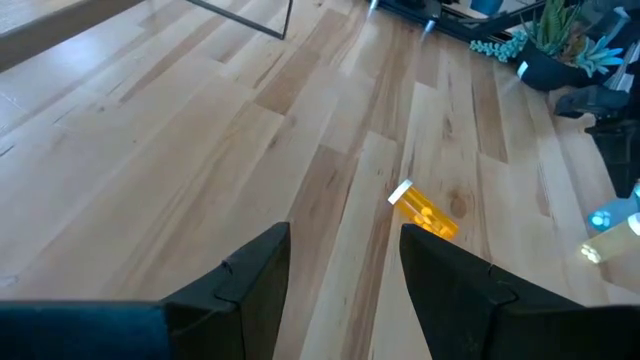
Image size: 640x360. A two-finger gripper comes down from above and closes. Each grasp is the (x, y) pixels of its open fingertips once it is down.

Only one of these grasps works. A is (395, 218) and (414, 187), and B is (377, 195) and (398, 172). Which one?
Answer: A

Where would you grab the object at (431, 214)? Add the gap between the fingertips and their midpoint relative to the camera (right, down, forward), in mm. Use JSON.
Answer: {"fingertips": [[384, 187], [460, 244]], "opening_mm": 86, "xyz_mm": [93, 30, 303]}

